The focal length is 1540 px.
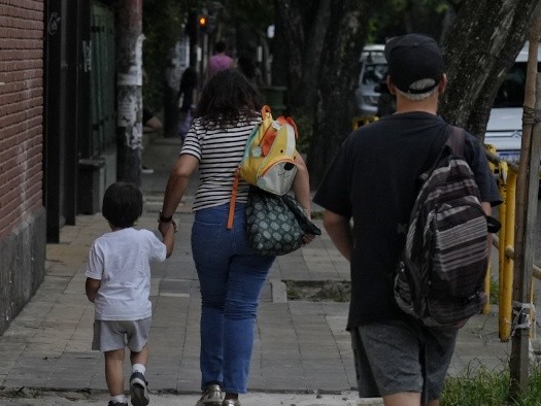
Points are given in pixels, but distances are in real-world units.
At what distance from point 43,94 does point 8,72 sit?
212 centimetres

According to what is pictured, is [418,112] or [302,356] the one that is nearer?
[418,112]

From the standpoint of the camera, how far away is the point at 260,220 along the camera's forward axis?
22.5 ft

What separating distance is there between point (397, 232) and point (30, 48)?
6173mm

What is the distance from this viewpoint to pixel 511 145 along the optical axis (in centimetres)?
1912

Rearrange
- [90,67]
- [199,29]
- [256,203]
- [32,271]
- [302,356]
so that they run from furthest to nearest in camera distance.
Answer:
[199,29], [90,67], [32,271], [302,356], [256,203]

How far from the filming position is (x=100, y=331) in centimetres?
704

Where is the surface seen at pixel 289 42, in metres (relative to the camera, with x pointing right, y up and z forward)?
(0.32, 2.78, 26.70)

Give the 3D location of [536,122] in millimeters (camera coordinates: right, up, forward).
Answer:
(1227, 373, 7133)

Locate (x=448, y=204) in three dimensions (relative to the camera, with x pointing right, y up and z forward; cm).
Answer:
(56, 0, 485)

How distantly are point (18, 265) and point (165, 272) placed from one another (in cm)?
257

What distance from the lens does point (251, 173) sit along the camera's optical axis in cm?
686

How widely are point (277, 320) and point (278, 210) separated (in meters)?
3.20

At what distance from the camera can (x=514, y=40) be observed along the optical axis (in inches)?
416

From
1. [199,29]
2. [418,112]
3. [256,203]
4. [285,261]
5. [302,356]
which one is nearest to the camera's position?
[418,112]

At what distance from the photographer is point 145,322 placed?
7.12 metres

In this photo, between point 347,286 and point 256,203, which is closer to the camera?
point 256,203

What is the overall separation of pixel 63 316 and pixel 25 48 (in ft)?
6.13

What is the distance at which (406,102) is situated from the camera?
5.08 metres

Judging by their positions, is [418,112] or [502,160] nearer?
[418,112]

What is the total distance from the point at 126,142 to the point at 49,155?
2.85 metres

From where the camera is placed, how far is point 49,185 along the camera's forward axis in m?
13.6

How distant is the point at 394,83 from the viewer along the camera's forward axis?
5.08 metres
